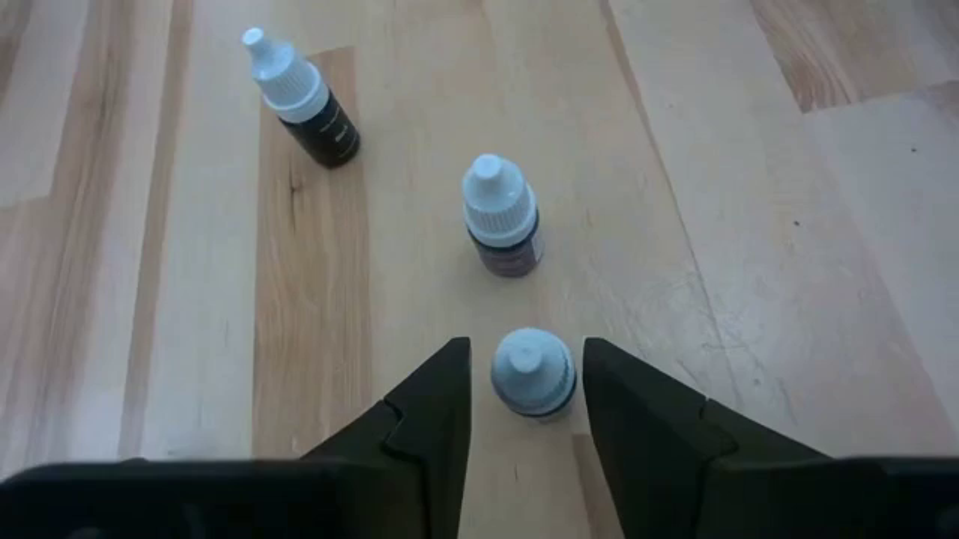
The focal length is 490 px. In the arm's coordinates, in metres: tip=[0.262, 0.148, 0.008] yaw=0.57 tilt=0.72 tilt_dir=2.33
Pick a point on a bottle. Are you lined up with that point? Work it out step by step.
Bottle: at (297, 96)
Where the gripper would land if lowered vertically: (527, 355)
Offset right in the picture ≈ -0.063 m
Offset up in the picture ≈ 0.075 m
Picture right, in the arm's axes = (cos(yaw), sin(yaw)) = (cos(0.57), sin(0.57)) = (0.842, 0.540)
Picture up, in the arm's axes = (-sin(yaw), cos(yaw)) = (-0.540, 0.842)
Move = offset right · picture right + offset up · picture up = -0.063 · (0.842, 0.540) + 0.075 · (-0.540, 0.842) = (-0.094, 0.029) m
New position = tip + move = (0.262, 0.148) + (-0.094, 0.029) = (0.168, 0.177) m
Length of the move = √((-0.094)² + 0.029²) = 0.098 m
Lined up (within 0.02 m)? 0.098 ≥ 0.02, so no
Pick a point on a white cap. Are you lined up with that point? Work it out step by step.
White cap: at (498, 193)
Where the gripper would land if lowered vertically: (527, 355)
Offset right in the picture ≈ -0.003 m
Offset up in the picture ≈ 0.032 m
Picture right, in the arm's axes = (cos(yaw), sin(yaw)) = (cos(0.57), sin(0.57)) = (0.842, 0.540)
Picture up, in the arm's axes = (-sin(yaw), cos(yaw)) = (-0.540, 0.842)
Move = offset right · picture right + offset up · picture up = -0.003 · (0.842, 0.540) + 0.032 · (-0.540, 0.842) = (-0.020, 0.025) m
New position = tip + move = (0.262, 0.148) + (-0.020, 0.025) = (0.242, 0.173) m
Length of the move = √((-0.020)² + 0.025²) = 0.032 m
Lined up (within 0.02 m)? 0.032 ≥ 0.02, so no
